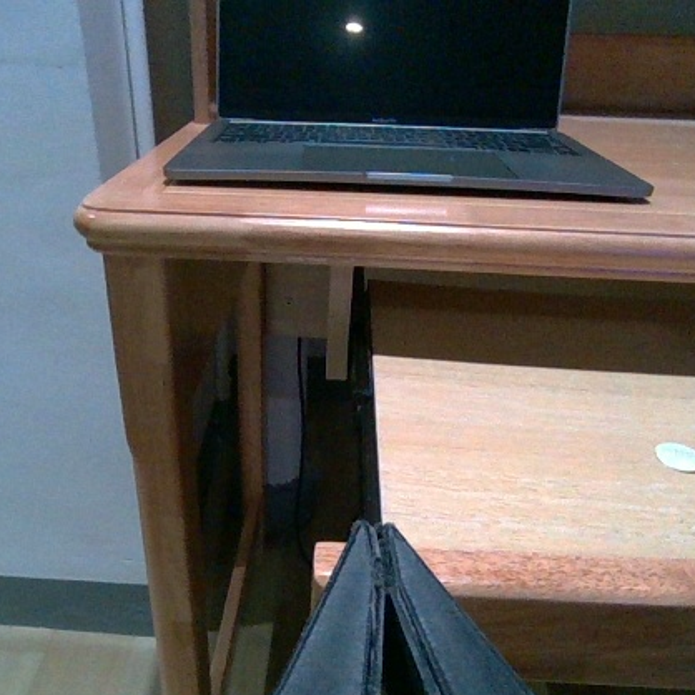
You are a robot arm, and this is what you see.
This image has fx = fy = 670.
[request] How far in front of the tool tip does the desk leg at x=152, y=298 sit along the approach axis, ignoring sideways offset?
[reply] 27.9 cm.
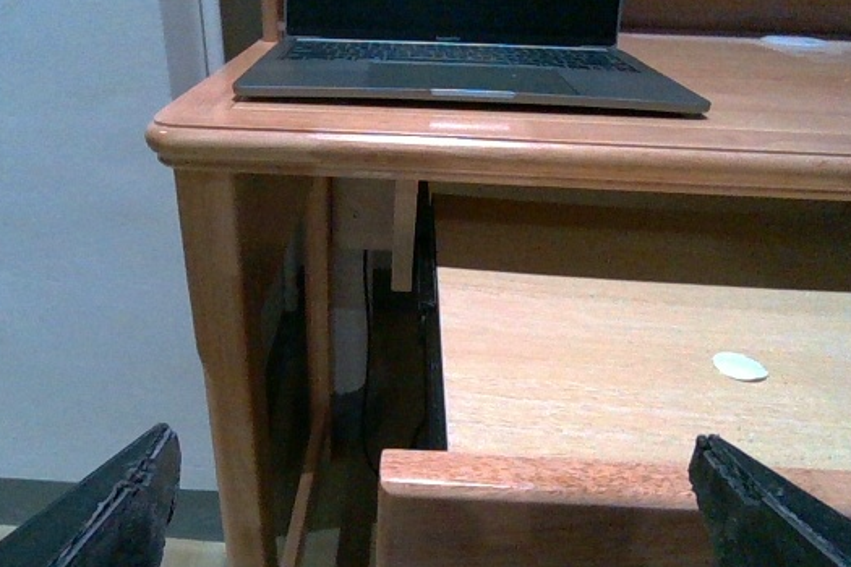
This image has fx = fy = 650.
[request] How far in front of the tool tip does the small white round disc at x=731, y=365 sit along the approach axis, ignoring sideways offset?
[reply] 18.1 cm.
